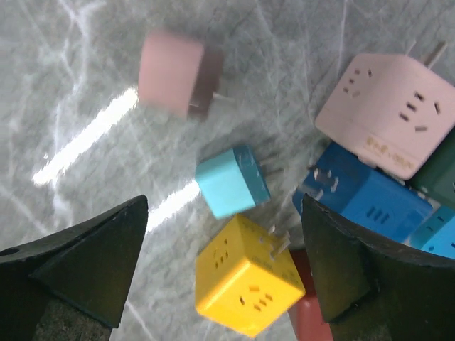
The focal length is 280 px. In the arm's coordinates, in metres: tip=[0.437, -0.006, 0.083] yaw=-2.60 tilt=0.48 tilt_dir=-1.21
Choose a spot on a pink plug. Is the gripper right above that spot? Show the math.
Pink plug: at (178, 74)
Going straight down, the gripper lands at: (219, 169)
Offset right in the picture ≈ -0.021 m
Offset up in the picture ≈ 0.064 m
Picture right, in the arm's axes = (cos(yaw), sin(yaw)) = (cos(-2.60), sin(-2.60)) = (-0.857, -0.516)
Picture up, in the arm's axes = (-sin(yaw), cos(yaw)) = (0.516, -0.857)
Move = offset right * picture right + offset up * picture up = -0.021 * (-0.857, -0.516) + 0.064 * (0.516, -0.857) = (0.051, -0.044) m
Goal = tip + move = (0.437, -0.006) + (0.051, -0.044) = (0.488, -0.050) m
Distance to move = sqrt(0.051^2 + (-0.044)^2) = 0.067 m
Lined up (within 0.02 m)? 0.067 >= 0.02, so no
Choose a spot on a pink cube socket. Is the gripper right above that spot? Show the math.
Pink cube socket: at (387, 114)
Going straight down, the gripper lands at: (219, 169)
Offset right in the picture ≈ 0.094 m
Offset up in the picture ≈ 0.043 m
Picture right, in the arm's axes = (cos(yaw), sin(yaw)) = (cos(-2.60), sin(-2.60)) = (-0.857, -0.516)
Picture up, in the arm's axes = (-sin(yaw), cos(yaw)) = (0.516, -0.857)
Move = offset right * picture right + offset up * picture up = 0.094 * (-0.857, -0.516) + 0.043 * (0.516, -0.857) = (-0.058, -0.085) m
Goal = tip + move = (0.437, -0.006) + (-0.058, -0.085) = (0.379, -0.091) m
Distance to move = sqrt((-0.058)^2 + (-0.085)^2) = 0.103 m
Lined up (within 0.02 m)? 0.103 >= 0.02, so no
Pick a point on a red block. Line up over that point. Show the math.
Red block: at (306, 316)
Going straight down, the gripper lands at: (219, 169)
Offset right in the picture ≈ 0.065 m
Offset up in the picture ≈ -0.116 m
Picture right, in the arm's axes = (cos(yaw), sin(yaw)) = (cos(-2.60), sin(-2.60)) = (-0.857, -0.516)
Picture up, in the arm's axes = (-sin(yaw), cos(yaw)) = (0.516, -0.857)
Move = offset right * picture right + offset up * picture up = 0.065 * (-0.857, -0.516) + (-0.116) * (0.516, -0.857) = (-0.116, 0.066) m
Goal = tip + move = (0.437, -0.006) + (-0.116, 0.066) = (0.321, 0.060) m
Distance to move = sqrt((-0.116)^2 + 0.066^2) = 0.133 m
Lined up to begin with (within 0.02 m)? 0.133 >= 0.02, so no
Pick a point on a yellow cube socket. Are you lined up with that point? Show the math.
Yellow cube socket: at (245, 284)
Going straight down, the gripper lands at: (219, 169)
Offset right in the picture ≈ 0.015 m
Offset up in the picture ≈ -0.072 m
Picture right, in the arm's axes = (cos(yaw), sin(yaw)) = (cos(-2.60), sin(-2.60)) = (-0.857, -0.516)
Picture up, in the arm's axes = (-sin(yaw), cos(yaw)) = (0.516, -0.857)
Move = offset right * picture right + offset up * picture up = 0.015 * (-0.857, -0.516) + (-0.072) * (0.516, -0.857) = (-0.050, 0.054) m
Goal = tip + move = (0.437, -0.006) + (-0.050, 0.054) = (0.387, 0.048) m
Distance to move = sqrt((-0.050)^2 + 0.054^2) = 0.074 m
Lined up (within 0.02 m)? 0.074 >= 0.02, so no
